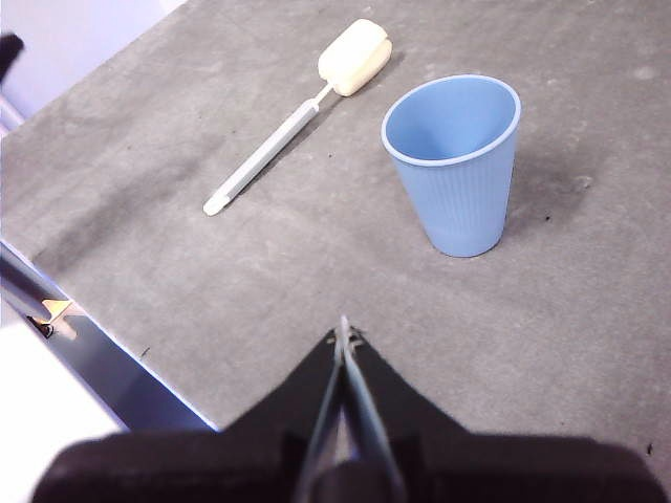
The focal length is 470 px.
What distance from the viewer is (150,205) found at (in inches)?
19.77

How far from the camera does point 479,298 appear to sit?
12.83 inches

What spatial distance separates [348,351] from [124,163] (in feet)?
1.778

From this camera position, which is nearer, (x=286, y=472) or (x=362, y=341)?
(x=286, y=472)

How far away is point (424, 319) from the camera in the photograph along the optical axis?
0.328 metres

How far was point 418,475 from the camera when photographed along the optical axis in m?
0.061

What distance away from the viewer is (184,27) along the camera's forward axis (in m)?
0.780

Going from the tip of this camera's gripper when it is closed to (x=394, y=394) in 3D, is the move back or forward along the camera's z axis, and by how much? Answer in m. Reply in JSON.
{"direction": "back", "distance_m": 0.041}

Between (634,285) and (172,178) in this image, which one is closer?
(634,285)

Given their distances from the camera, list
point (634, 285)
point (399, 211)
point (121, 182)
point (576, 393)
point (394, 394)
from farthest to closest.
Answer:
point (121, 182) → point (399, 211) → point (634, 285) → point (576, 393) → point (394, 394)

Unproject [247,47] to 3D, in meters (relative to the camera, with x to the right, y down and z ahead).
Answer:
(-0.135, -0.286, 0.669)

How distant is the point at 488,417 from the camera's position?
0.909 ft

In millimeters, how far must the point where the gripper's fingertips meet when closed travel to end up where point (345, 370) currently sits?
21

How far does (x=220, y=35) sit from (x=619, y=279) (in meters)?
0.652

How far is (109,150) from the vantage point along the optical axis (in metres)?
0.600

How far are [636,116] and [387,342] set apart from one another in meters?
0.275

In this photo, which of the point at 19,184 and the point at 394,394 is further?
the point at 19,184

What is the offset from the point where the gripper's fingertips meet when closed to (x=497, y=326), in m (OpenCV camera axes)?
(0.100, 0.024, 0.176)

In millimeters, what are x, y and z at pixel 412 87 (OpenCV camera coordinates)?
(72, -172, 500)

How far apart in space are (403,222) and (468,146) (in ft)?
0.274

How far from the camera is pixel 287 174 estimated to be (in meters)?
0.470

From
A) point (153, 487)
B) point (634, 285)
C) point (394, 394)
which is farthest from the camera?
point (634, 285)

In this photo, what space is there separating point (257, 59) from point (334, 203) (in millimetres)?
321

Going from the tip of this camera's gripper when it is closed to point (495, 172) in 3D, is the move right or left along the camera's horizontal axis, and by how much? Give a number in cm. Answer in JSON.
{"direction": "right", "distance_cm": 8.9}

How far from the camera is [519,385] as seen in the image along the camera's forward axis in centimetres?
28.4

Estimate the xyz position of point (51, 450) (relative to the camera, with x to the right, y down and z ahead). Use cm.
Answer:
(-21.7, 14.9, 35.2)

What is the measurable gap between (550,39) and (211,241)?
1.287 ft
